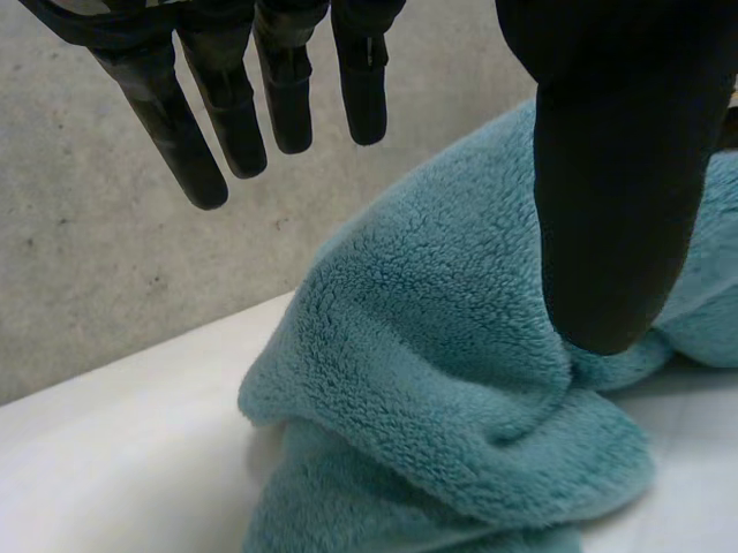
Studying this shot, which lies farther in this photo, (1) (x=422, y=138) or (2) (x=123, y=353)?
(1) (x=422, y=138)

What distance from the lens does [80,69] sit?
51.0 cm

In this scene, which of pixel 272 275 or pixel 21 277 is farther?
pixel 272 275

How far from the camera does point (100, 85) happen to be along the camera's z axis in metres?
0.524

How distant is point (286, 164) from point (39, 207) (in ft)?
1.113

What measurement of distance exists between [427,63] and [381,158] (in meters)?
0.285

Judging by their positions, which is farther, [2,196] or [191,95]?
[191,95]

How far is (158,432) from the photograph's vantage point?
0.311 meters

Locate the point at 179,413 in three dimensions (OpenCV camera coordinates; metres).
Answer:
(-0.142, 0.099, 0.336)

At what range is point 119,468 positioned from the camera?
0.275 m

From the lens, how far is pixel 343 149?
80.2 cm

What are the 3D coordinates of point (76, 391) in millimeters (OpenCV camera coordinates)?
(-291, 110, 445)

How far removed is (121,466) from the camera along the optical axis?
27.8 centimetres

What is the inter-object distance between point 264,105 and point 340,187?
0.611 ft

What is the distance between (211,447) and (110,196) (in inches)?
15.17

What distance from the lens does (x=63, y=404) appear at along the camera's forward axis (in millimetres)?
414

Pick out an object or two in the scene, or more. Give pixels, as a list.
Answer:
- towel (438, 380)

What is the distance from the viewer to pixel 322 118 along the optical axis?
2.526 ft
